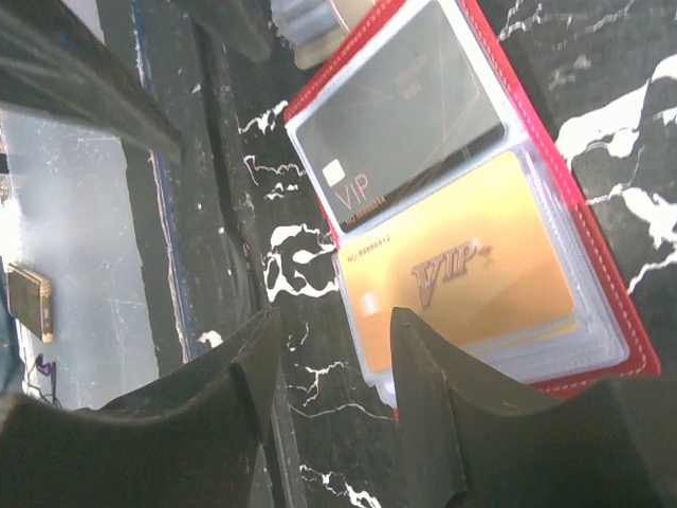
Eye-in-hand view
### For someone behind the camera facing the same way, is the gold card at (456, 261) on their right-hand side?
Yes.

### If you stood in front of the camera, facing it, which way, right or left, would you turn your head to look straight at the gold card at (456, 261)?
Left.

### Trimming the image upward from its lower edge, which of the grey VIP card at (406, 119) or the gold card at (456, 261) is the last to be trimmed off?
The grey VIP card.

